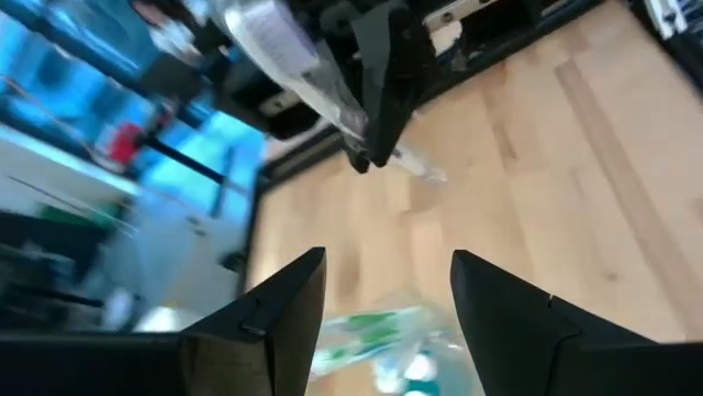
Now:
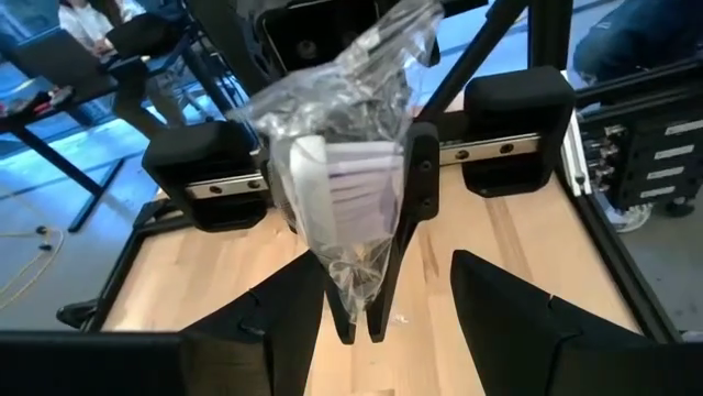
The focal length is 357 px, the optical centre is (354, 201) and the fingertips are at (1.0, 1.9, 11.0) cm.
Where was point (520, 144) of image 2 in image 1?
out of view
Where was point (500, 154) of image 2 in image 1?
[481, 5]
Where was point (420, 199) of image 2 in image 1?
[420, 65]
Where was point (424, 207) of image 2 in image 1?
[425, 71]
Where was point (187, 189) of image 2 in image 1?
[260, 109]
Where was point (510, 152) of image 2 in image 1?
[489, 1]
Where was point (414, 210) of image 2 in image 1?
[420, 76]
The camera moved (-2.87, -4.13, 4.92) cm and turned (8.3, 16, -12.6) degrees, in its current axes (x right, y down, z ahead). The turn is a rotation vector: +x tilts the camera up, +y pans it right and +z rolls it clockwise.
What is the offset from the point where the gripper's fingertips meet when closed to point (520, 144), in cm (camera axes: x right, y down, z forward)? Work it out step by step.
Match in image 1: out of view, so can't triangulate
Depth by eye ≈ 16.1 cm
Right of the camera = (x - centre x) · depth / focal length = (520 - 354) · 16.1 / 357 = 7.5 cm
Down from the camera = (y - centre y) · depth / focal length = (144 - 201) · 16.1 / 357 = -2.6 cm
From the fingertips = (right, down, depth) - fingertips = (7.5, -2.6, 16.1) - (1.0, 1.9, 11.0) = (6.5, -4.5, 5.1) cm
Between the fingers? no
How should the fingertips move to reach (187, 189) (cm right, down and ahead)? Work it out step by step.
Match in image 1: (260, 109)
Lens distortion: small
Corrected for the turn = (260, 109) rotated by (-8.3, -16, 12.6) degrees = (167, 124)
Shift in y = 124 - 189 = -65 px
Pixels from centre = 124 - 201 = -77 px
Depth = (focal length · move down - pixels from centre · move ahead) / shift = (357 · (-4.13) - (-77) · 4.92) / (-65) = (-1474.41 - (-378.84)) / (-65) = -1095.57 / (-65) = 16.9 cm
Right of the camera = (x - centre x) · depth / focal length = (187 - 354) · 16.9 / 357 = -7.9 cm
Down from the camera = (y - centre y) · depth / focal length = (189 - 201) · 16.9 / 357 = -0.6 cm
From the fingertips = (right, down, depth) - fingertips = (-7.9, -0.6, 16.9) - (1.0, 1.9, 11.0) = (-8.9, -2.5, 5.9) cm
Between the fingers? no
